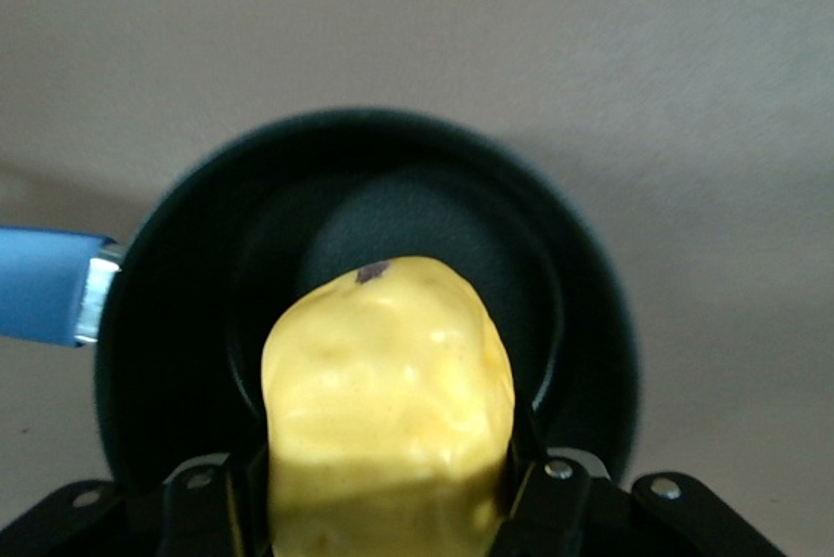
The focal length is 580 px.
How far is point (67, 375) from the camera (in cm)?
27.0
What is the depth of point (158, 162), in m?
0.26
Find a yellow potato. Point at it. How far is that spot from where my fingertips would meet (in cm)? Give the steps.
Where the fingertips would meet: pixel (400, 416), depth ≈ 16.4 cm
Yellow potato: pixel (388, 406), depth ≈ 11.7 cm
Forward = object depth − fingertip depth = 11.7 − 16.4 = -4.7 cm
Right of the fingertips ≈ 0.1 cm
Down from the fingertips ≈ -1.9 cm
Straight-line distance = √(forward² + right² + down²) = √((-4.7)² + 0.1² + (-1.9)²) = 5.1 cm
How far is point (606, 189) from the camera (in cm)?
25.3
